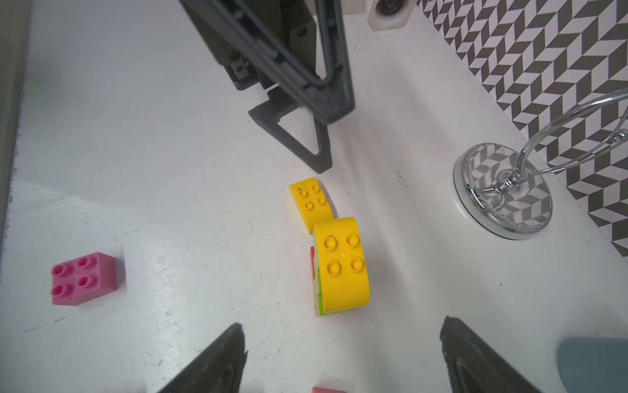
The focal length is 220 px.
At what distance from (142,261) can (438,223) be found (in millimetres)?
346

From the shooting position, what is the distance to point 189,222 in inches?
9.42

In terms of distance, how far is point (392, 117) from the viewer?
0.372 meters

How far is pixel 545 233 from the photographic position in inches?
12.92

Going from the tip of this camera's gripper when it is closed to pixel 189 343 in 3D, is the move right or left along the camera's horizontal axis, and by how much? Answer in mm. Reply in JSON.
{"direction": "left", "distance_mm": 126}

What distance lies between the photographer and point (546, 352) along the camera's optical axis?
0.821 ft

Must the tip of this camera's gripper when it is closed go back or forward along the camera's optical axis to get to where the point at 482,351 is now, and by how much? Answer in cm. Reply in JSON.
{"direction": "back", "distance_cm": 2.3}

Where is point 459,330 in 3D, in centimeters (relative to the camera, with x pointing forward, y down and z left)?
(8.2, 4.4, -5.0)

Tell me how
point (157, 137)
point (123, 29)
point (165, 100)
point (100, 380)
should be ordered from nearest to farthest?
point (100, 380), point (157, 137), point (165, 100), point (123, 29)

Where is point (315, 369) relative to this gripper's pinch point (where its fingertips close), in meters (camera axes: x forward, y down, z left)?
(0.110, 0.094, 0.013)

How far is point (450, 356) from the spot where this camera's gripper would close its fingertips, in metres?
0.044

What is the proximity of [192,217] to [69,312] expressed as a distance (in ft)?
0.385

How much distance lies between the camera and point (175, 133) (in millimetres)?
281

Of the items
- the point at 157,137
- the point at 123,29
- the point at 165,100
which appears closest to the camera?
the point at 157,137

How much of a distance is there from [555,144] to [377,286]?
0.409 m

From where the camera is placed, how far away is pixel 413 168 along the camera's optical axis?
1.092 feet

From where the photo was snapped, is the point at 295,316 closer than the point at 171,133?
Yes

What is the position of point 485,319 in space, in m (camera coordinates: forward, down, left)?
(0.254, 0.126, -0.186)

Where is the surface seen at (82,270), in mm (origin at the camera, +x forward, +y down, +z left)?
(190, 54, 210)

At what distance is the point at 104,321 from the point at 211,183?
0.149 metres

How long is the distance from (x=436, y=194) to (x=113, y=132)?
0.428 m

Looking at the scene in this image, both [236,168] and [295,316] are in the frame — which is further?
[236,168]

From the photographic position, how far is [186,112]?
0.296 metres

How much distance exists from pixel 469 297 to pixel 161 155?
40.2 cm

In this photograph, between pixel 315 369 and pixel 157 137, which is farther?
pixel 157 137

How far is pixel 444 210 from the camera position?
31.0 centimetres

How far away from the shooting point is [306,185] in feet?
0.861
